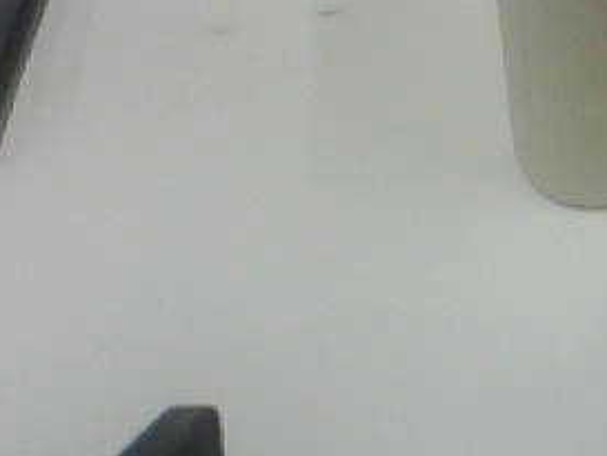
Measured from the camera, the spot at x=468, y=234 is 44.8 cm away.
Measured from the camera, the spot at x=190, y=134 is 50.5 cm away.
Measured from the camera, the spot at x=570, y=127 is 40.6 cm away.
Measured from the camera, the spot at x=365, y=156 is 48.2 cm away.
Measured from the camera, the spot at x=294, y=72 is 52.1 cm away.
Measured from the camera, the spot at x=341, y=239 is 45.6 cm away.
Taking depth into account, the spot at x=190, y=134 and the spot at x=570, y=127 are 17.9 cm apart.
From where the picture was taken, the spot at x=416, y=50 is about 51.8 cm away.
